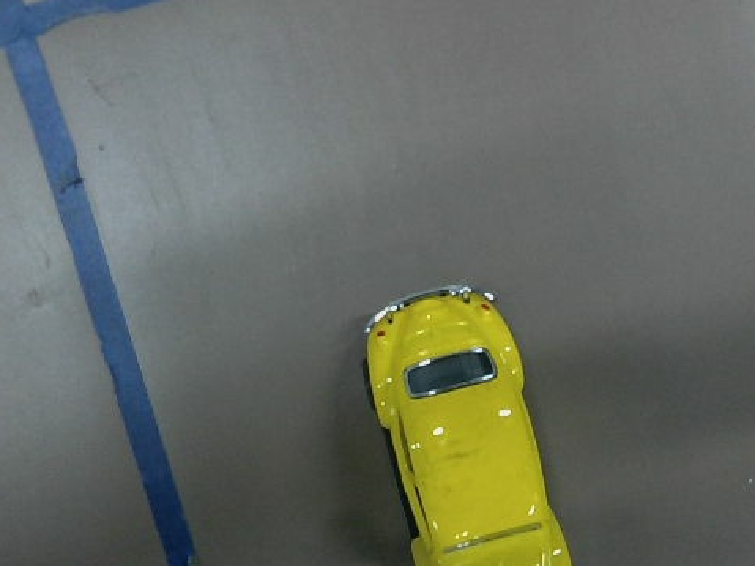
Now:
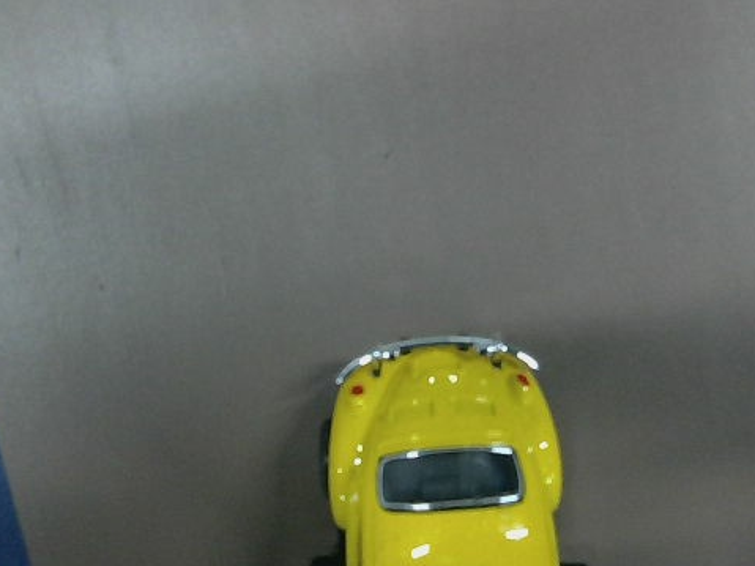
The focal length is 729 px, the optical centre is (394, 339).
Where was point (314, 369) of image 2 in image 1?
[358, 319]
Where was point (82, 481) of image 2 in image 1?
[204, 407]
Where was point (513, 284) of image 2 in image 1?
[489, 252]
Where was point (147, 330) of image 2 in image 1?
[243, 300]
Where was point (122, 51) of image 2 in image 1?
[217, 113]
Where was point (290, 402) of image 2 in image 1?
[343, 343]
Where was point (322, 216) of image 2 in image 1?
[357, 215]
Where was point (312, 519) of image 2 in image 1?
[363, 423]
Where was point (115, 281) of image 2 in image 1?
[220, 268]
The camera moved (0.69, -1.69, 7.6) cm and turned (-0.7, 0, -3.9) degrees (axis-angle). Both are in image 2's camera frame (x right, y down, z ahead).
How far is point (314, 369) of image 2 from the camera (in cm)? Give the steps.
In image 1: (358, 319)
Lens distortion: small
With the camera's turn undone = (358, 319) rotated by (0.7, 0, 3.9) degrees = (360, 308)
Parallax in y = 308 - 369 = -61 px
Pixels from centre = 308 - 339 = -31 px
Depth = (focal length * move down - pixels from centre * move ahead) / parallax = (729 * (-1.69) - (-31) * 7.6) / (-61) = (-1232.01 - (-235.6)) / (-61) = -996.41 / (-61) = 16.3 cm
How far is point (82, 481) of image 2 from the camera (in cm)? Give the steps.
In image 1: (204, 407)
Lens distortion: small
With the camera's turn undone = (204, 407) rotated by (0.7, 0, 3.9) degrees = (200, 385)
Parallax in x = 200 - 82 = 118 px
Pixels from centre = 200 - 394 = -194 px
Depth = (focal length * move right - pixels from centre * move ahead) / parallax = (729 * 0.69 - (-194) * 7.6) / 118 = (503.01 - (-1474.4)) / 118 = 1977.41 / 118 = 16.8 cm
